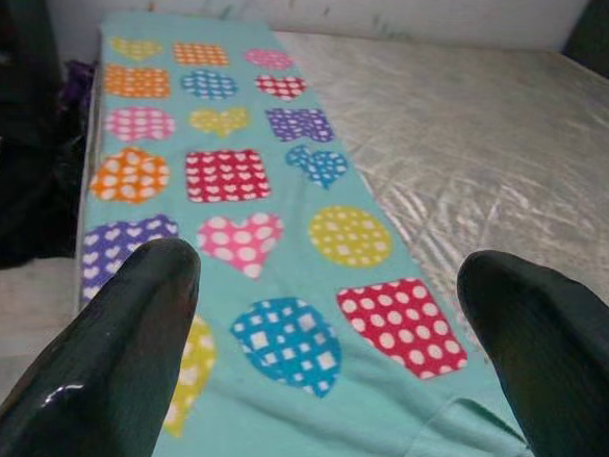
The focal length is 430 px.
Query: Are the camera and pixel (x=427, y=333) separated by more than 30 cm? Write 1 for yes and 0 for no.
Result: 1
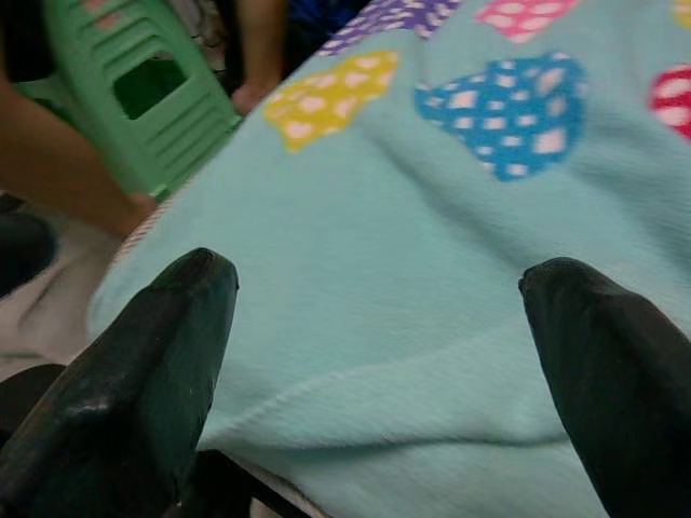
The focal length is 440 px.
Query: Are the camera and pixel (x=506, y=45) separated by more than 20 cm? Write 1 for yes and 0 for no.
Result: 1
